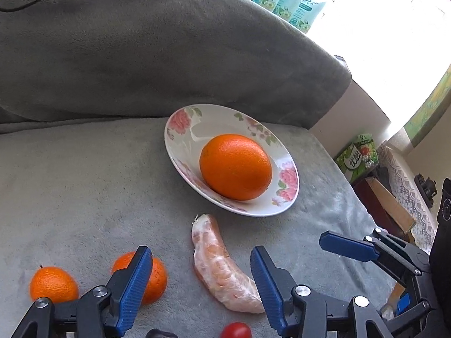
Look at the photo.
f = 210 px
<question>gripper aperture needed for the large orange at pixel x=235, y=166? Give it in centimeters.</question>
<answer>Somewhere near 7.5 cm.</answer>
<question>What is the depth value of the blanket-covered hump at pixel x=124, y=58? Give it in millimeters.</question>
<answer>The blanket-covered hump at pixel x=124, y=58 sits about 172 mm away.</answer>
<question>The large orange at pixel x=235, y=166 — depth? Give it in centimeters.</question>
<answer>Close to 18.7 cm.</answer>
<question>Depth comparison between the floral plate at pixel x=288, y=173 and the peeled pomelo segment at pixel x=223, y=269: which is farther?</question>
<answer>The floral plate is farther.</answer>
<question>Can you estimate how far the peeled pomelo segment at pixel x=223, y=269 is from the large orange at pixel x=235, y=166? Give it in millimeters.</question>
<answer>91 mm or so.</answer>
